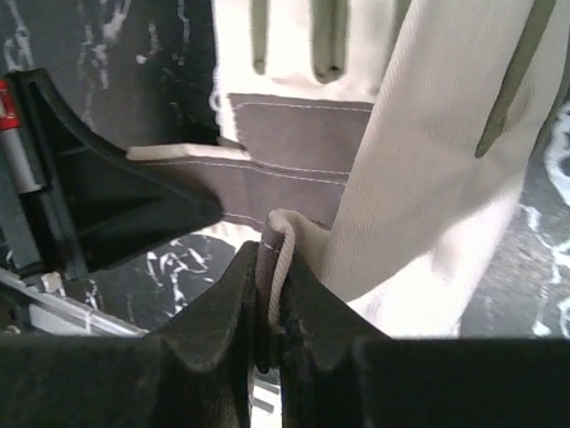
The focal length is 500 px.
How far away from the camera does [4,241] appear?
22.9 cm

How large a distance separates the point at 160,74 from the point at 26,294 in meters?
0.250

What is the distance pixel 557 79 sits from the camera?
194 mm

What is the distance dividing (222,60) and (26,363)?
24.5 cm

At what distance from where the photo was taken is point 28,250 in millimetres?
216

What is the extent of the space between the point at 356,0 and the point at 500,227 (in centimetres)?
11.7

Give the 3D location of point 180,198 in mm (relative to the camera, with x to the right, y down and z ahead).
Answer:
(-56, -8, 266)

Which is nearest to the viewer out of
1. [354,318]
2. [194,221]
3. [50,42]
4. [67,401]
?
[67,401]

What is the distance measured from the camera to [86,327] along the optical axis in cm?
39.9

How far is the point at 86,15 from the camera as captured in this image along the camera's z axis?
29.0 centimetres

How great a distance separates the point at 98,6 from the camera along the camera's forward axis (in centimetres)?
28.4

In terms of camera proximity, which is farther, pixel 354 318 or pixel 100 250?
pixel 100 250

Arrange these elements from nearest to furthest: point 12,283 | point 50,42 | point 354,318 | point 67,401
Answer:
point 67,401 → point 354,318 → point 50,42 → point 12,283

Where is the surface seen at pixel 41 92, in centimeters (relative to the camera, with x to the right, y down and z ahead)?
(-10.7, -5.4, 21.4)

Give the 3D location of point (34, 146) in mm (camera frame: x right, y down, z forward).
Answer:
(-110, -30, 215)

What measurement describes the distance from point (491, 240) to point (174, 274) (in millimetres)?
206

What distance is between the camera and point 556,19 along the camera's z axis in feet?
0.593

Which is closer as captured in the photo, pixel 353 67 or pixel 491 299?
pixel 353 67

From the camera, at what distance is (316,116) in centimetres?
23.9

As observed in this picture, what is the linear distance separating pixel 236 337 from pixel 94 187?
0.188 metres

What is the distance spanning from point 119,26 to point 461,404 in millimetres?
298

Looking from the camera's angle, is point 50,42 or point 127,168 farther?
point 50,42

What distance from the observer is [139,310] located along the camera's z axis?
0.365 metres
